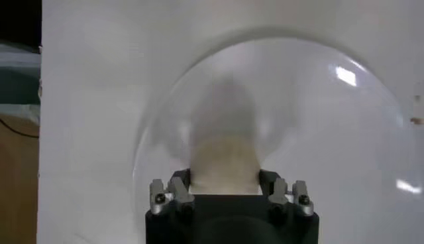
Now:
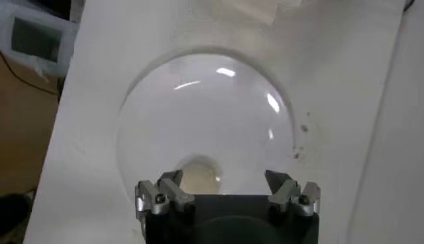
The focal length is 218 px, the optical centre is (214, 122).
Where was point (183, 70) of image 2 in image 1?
[215, 78]
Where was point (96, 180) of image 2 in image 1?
out of view
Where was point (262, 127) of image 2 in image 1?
[353, 135]
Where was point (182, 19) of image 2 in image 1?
[194, 1]
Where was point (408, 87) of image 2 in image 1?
out of view
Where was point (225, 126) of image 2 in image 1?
[297, 148]
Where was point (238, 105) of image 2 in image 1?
[309, 111]
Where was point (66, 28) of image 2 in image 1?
hidden
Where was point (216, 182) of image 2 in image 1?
hidden
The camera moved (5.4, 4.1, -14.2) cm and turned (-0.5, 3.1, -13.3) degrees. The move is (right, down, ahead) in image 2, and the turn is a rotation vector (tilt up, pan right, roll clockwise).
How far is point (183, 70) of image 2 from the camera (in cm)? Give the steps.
Same point in image 1: (215, 78)
Lens distortion: small
With the camera's turn undone = (215, 78) rotated by (0.5, -3.1, 13.3) degrees = (214, 76)
Disparity in x = 214 - 183 = 31 px
Pixels from centre = 214 - 214 = 0 px
Depth = (focal length * move right - pixels from centre * move ahead) / disparity = (218 * 5.4 - 0 * (-14.2)) / 31 = (1177.2 - 0) / 31 = 1177.2 / 31 = 38.0 cm
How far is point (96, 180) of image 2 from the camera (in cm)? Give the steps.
Same point in image 1: out of view, so can't triangulate
Estimated depth ~ 37.9 cm
